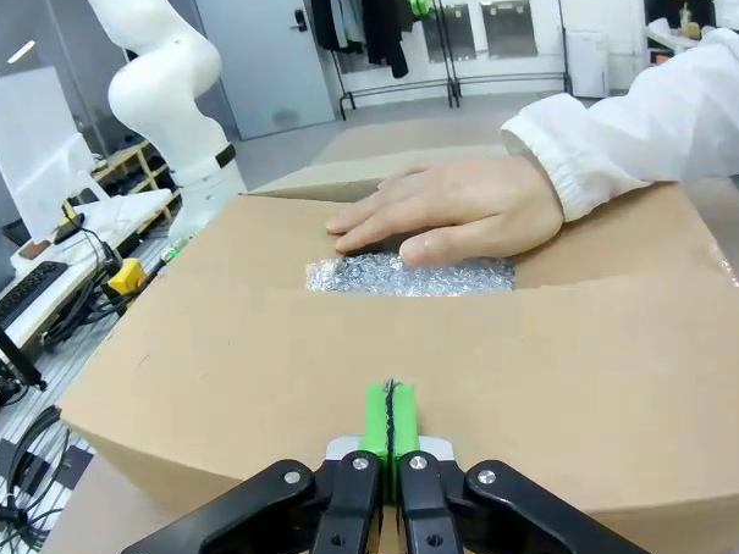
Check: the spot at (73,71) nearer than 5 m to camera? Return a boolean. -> True
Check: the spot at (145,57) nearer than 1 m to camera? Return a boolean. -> True
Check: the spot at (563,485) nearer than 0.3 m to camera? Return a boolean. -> True
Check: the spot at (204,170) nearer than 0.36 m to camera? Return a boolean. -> False
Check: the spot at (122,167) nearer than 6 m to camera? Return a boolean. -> True
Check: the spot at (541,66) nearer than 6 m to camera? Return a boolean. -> True
